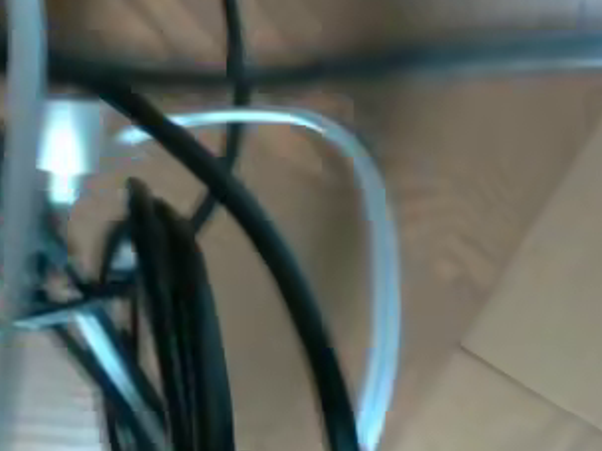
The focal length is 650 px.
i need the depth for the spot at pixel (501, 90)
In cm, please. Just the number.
53.7
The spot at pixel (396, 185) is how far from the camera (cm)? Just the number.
46.2
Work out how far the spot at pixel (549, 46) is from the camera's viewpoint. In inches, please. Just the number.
22.6
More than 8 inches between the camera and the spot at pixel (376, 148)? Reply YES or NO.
YES
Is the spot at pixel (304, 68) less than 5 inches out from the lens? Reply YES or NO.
NO
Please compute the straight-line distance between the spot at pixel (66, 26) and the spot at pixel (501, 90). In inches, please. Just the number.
16.1
